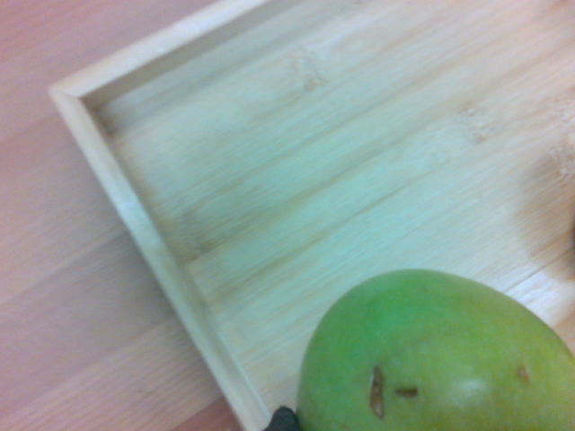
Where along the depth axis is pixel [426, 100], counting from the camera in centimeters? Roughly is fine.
24
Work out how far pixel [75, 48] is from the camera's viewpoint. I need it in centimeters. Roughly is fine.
22
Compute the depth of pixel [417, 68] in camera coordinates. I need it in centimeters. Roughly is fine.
24
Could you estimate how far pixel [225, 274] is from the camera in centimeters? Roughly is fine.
22
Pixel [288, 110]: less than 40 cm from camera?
yes
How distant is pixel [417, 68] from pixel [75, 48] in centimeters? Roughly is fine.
14
